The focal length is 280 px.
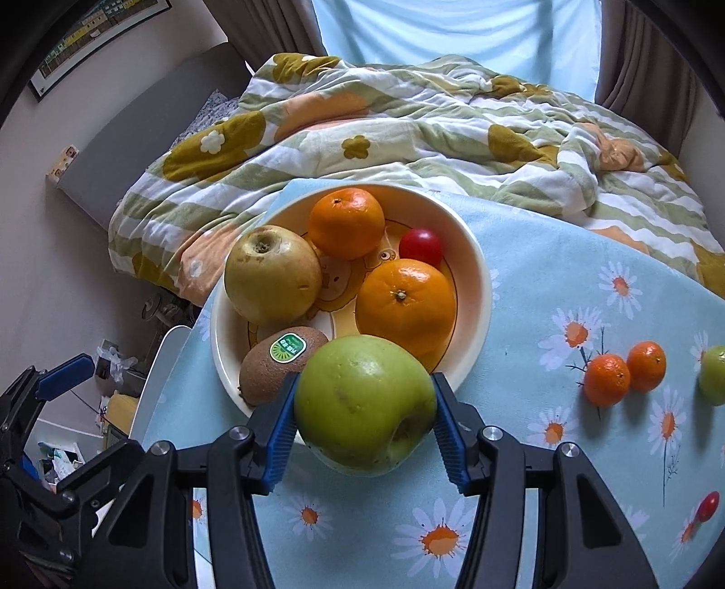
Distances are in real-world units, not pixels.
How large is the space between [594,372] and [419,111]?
737mm

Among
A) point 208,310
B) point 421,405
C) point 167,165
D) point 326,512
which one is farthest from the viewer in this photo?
point 167,165

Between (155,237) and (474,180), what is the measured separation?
81.7 cm

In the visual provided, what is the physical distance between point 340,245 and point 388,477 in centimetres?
16.0

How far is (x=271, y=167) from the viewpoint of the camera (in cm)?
59.0

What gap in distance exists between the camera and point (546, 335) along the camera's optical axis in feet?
0.548

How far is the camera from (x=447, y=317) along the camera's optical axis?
0.147 m

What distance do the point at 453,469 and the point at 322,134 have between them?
2.305ft

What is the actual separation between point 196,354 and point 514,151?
2.130 feet

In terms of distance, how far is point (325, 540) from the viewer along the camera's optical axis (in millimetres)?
140

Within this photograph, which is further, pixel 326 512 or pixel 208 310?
pixel 208 310

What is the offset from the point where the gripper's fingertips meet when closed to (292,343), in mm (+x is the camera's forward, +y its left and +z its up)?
(30, 42, 17)

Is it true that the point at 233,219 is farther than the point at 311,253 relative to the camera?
Yes

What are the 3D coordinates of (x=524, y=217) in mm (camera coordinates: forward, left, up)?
(211, -146, 83)

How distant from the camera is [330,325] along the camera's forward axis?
200 mm

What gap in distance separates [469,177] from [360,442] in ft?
1.798

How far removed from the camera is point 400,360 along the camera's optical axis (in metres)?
0.091

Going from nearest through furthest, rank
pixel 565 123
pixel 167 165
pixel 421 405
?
pixel 421 405 → pixel 565 123 → pixel 167 165

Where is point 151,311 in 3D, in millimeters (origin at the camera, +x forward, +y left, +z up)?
(916, 883, -9)

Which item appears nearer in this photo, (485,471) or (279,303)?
(485,471)

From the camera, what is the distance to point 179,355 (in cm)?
21.1

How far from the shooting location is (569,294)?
173 millimetres

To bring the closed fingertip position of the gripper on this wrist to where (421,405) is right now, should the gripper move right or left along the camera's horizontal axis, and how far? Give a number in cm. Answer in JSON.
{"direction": "right", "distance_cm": 1.9}

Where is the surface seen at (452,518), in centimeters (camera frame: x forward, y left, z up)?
(13.2, -5.7, -13.2)

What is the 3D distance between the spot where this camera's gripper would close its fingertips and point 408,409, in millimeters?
47

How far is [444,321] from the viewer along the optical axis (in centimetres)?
14.6

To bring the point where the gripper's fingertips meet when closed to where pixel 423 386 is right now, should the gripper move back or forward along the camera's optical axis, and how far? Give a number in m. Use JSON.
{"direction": "back", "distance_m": 0.038}
